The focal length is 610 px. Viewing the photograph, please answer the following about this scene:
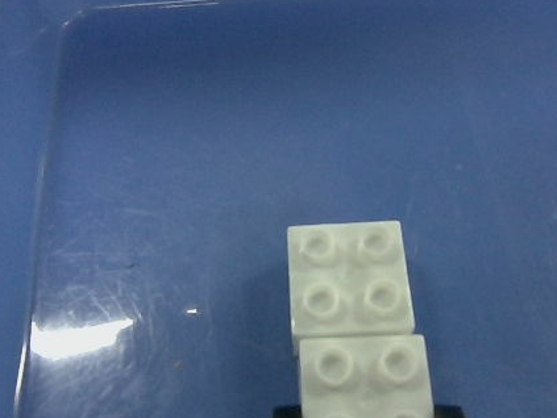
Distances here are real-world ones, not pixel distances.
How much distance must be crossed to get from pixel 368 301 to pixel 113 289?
0.247 ft

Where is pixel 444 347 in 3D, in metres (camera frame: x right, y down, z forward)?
(0.047, 0.039, 0.170)

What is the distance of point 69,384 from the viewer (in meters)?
0.17

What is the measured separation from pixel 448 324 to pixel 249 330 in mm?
57

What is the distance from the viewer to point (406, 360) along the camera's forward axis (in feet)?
0.48

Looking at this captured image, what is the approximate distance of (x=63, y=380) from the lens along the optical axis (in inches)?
6.63

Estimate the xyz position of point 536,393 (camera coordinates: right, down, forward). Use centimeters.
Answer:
(7.1, 5.1, 16.1)

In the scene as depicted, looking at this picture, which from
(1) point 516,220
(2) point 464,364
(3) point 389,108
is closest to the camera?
(2) point 464,364

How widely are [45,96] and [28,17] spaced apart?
2.7cm

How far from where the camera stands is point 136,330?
0.17 metres

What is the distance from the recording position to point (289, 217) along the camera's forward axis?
7.56 inches

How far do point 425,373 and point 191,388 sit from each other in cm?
6.3

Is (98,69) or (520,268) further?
(98,69)

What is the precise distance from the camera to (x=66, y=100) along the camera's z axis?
21.9cm

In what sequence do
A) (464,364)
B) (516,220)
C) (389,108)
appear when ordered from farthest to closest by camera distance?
(389,108), (516,220), (464,364)

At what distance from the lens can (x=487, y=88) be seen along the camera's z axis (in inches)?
8.52

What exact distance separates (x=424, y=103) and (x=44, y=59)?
134 mm

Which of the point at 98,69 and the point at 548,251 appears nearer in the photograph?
the point at 548,251

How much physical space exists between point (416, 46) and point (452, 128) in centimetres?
3.9

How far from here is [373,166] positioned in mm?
202

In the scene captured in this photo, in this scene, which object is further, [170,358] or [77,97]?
[77,97]

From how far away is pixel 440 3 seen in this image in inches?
9.37

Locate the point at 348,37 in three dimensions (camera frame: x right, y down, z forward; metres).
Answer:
(0.026, -0.065, 0.231)
